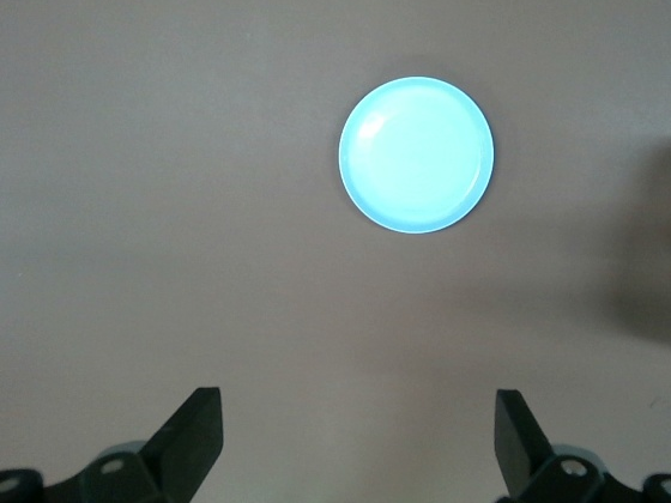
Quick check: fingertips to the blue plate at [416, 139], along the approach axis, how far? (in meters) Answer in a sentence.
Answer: Along the gripper's pointing direction, the blue plate at [416, 139] lies ahead of the fingertips by 0.415 meters.
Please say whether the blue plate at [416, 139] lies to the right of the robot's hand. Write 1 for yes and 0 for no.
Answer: 1
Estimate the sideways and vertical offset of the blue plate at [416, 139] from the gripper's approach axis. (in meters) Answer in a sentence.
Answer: To line the gripper up with the blue plate at [416, 139] in its own frame, it should move 0.045 meters to the right and 0.148 meters up.
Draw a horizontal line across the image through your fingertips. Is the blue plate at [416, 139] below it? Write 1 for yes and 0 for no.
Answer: 0.
